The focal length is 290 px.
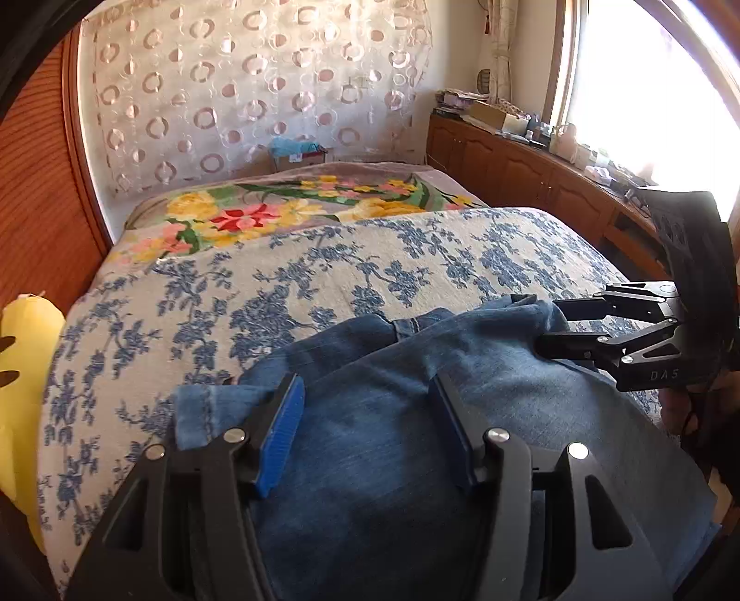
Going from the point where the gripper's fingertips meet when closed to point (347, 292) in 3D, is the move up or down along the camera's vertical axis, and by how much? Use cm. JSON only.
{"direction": "up", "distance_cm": 4.7}

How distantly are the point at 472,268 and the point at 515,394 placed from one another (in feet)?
0.516

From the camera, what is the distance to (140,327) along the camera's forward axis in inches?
6.85

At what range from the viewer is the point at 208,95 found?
113.8 centimetres

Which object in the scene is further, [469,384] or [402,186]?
[402,186]

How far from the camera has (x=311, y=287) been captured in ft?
0.726

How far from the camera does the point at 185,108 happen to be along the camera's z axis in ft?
3.675

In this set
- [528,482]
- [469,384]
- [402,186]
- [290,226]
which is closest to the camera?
[528,482]

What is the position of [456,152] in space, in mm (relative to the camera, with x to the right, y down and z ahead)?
(617, -1075, 1692)

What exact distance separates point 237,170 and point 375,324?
1873 millimetres

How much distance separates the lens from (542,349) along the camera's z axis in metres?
0.158

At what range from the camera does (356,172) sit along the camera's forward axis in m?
1.150

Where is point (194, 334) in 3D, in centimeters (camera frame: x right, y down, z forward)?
(-12.4, 1.9, 17.7)

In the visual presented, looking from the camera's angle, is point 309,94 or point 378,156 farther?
point 378,156

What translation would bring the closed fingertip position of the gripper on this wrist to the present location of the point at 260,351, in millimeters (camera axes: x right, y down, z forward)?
(-69, -6, 43)

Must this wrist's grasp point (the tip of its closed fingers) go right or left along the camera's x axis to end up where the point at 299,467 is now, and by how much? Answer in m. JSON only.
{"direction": "left", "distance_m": 0.024}

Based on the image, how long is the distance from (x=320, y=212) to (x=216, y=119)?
1193 millimetres

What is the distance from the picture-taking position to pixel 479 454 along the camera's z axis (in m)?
0.067

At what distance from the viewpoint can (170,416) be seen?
0.131 metres

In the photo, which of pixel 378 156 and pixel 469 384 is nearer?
pixel 469 384

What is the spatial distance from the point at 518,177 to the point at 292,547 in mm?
1719

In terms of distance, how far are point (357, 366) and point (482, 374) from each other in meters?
0.063

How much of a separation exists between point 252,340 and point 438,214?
0.258 meters

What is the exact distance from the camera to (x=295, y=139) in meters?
1.591

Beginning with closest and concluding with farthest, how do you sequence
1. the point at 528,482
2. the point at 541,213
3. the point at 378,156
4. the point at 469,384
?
the point at 528,482 < the point at 469,384 < the point at 541,213 < the point at 378,156

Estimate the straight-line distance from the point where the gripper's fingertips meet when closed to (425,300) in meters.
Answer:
0.107

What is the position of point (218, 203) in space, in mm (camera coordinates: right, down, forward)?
(-546, -384, 896)
